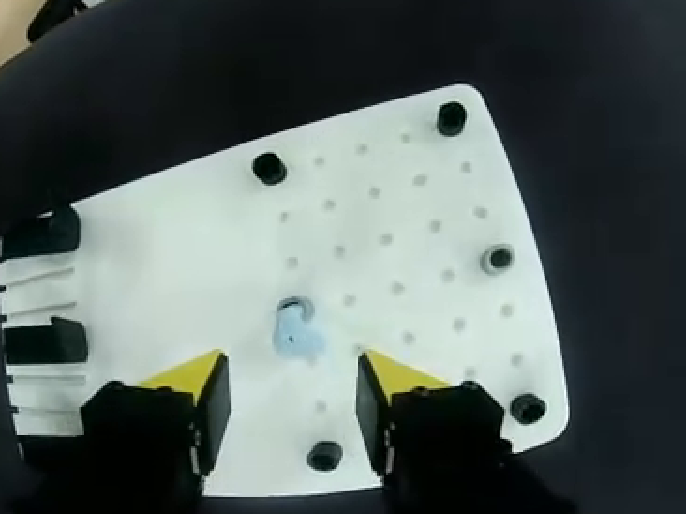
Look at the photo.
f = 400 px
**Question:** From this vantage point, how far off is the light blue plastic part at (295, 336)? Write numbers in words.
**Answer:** Six inches.

